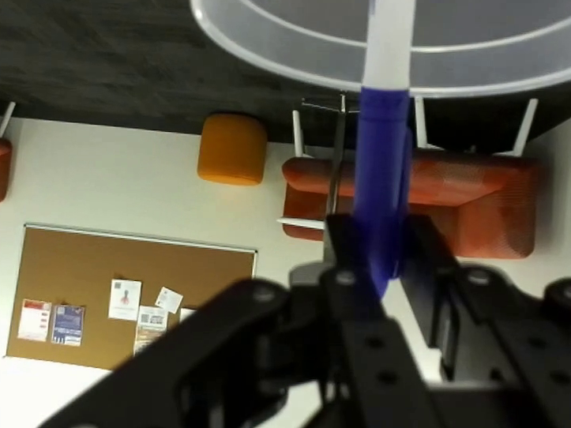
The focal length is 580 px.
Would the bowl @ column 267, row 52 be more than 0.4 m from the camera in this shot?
no
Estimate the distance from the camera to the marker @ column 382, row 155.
0.15 m
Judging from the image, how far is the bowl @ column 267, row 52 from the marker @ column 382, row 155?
0.04 m
